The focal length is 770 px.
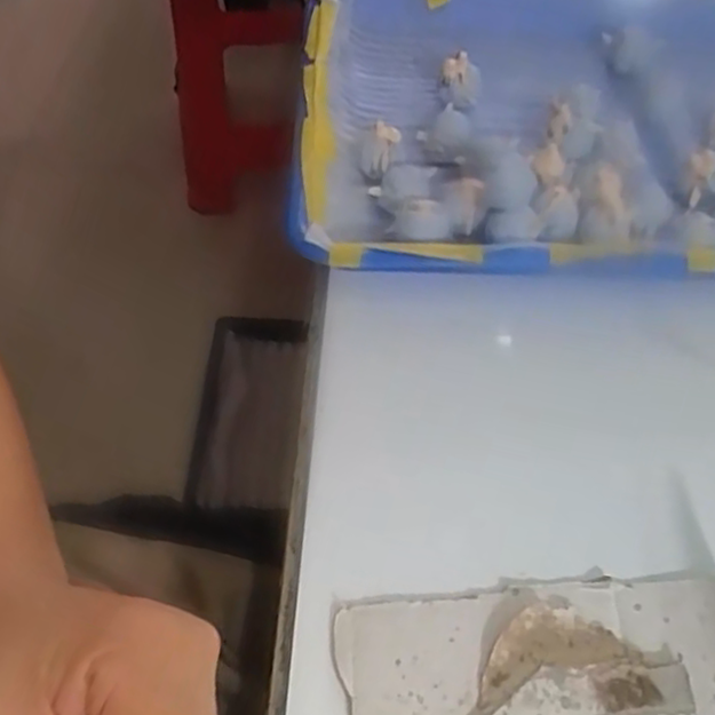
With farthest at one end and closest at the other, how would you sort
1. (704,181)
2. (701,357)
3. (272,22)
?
(272,22), (704,181), (701,357)

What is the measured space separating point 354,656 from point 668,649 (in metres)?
0.126

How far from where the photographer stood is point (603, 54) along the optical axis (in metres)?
0.489

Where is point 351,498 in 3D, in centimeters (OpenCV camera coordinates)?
(-0.3, 9.5, 50.8)

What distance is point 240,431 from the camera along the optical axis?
1289mm

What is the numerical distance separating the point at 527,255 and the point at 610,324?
5.8 cm

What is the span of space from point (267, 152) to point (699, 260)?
1.277 m

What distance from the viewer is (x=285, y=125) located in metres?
1.598

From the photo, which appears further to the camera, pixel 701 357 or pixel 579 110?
pixel 579 110

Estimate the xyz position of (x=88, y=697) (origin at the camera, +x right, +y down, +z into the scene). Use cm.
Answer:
(-6.6, 8.4, 18.5)

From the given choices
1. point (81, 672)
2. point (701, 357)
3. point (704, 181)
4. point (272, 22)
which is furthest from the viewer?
point (272, 22)

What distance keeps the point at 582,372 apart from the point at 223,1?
1.311 meters

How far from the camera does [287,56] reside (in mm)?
1527

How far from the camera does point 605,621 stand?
0.298m

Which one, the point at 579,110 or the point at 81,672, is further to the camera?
the point at 579,110

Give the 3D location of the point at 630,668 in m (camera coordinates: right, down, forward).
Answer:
(0.107, 0.122, 0.284)

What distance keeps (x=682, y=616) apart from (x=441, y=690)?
0.344 feet

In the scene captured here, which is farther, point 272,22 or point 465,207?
point 272,22

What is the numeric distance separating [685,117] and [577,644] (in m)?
0.340

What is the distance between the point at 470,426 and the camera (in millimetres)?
464

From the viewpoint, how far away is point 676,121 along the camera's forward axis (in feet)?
1.570

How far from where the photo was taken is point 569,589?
0.307m

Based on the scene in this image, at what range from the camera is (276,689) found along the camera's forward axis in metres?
0.296
